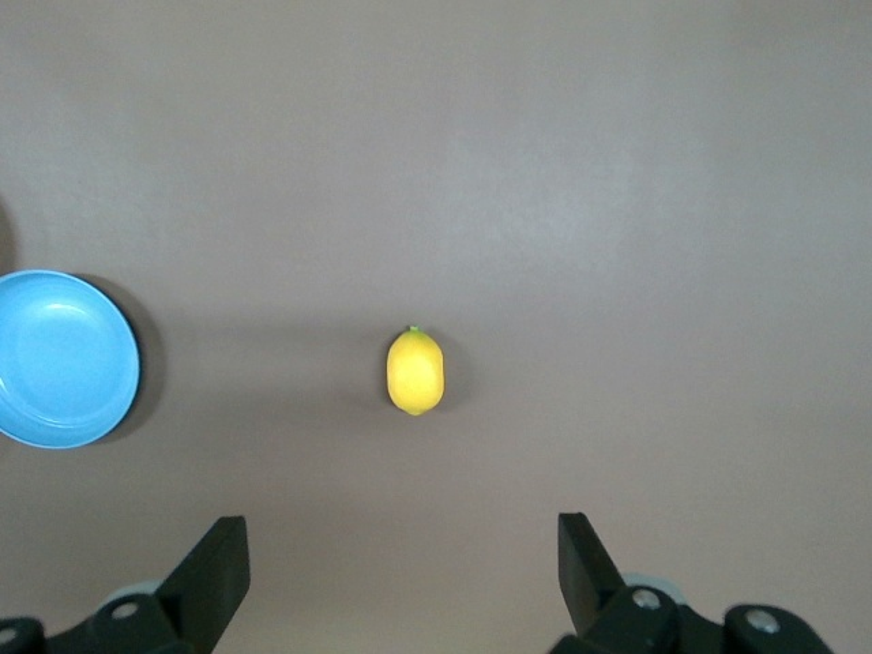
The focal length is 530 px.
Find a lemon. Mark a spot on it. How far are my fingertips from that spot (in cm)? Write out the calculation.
Where the fingertips would meet: pixel (404, 521), depth ≈ 16.4 cm
Lemon: pixel (416, 372), depth ≈ 53.0 cm
Ahead = object depth − fingertip depth = 53.0 − 16.4 = 36.6 cm
Right of the fingertips ≈ -1.2 cm
Down from the fingertips ≈ -1.6 cm
Total distance = √(ahead² + right² + down²) = √(36.6² + (-1.2)² + (-1.6)²) = 36.7 cm
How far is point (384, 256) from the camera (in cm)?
57.5
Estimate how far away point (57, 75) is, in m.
0.556
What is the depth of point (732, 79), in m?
0.543
